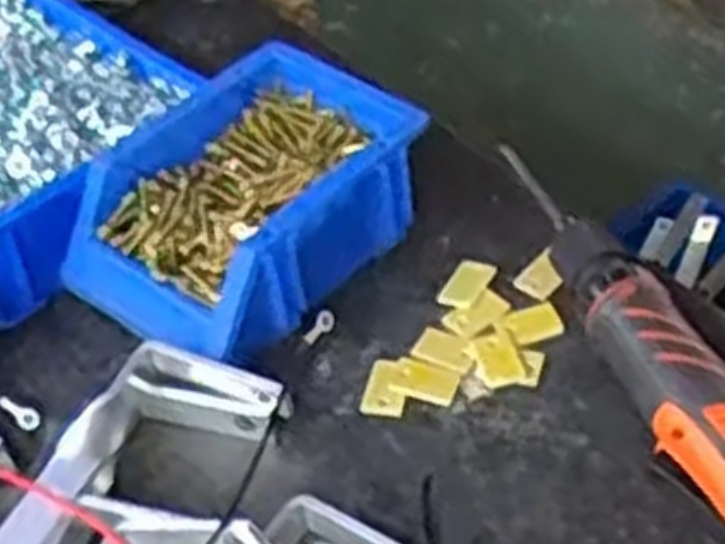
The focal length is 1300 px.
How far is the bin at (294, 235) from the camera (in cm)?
61.6
